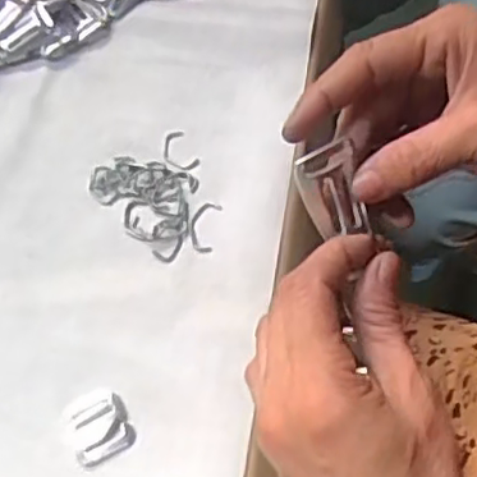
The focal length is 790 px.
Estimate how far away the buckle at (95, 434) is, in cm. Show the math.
Edge pixels: (66, 440), (127, 409)
Physical size ≈ 3.8 cm
Size in pixels = √((127 − 66)² + (440 − 409)²) = 68 px
Distance = focal length × physical size ÷ size in pixels = 790 × 3.8 ÷ 68 = 44.1 cm
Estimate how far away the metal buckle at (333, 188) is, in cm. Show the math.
Edge pixels: (333, 139), (355, 235)
Physical size ≈ 3.8 cm
Size in pixels = √((355 − 333)² + (235 − 139)²) = 98 px
Distance = focal length × physical size ÷ size in pixels = 790 × 3.8 ÷ 98 = 30.6 cm
